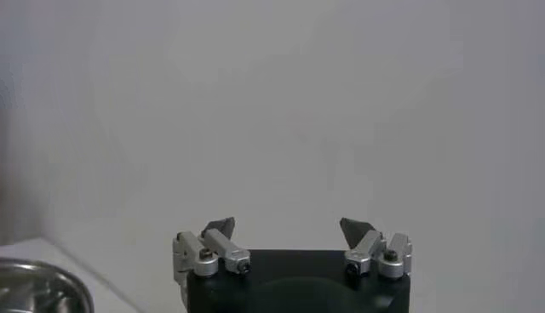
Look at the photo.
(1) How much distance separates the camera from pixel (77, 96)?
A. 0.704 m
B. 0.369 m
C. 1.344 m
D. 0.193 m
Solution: A
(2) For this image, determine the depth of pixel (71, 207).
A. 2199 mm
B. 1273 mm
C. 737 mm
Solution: C
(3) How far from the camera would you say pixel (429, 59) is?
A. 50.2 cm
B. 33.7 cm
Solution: B
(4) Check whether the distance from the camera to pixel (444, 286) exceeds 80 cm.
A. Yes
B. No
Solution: B
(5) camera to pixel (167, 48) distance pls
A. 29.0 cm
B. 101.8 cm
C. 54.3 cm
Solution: C
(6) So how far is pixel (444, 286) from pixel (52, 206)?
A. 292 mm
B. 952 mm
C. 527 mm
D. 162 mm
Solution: B
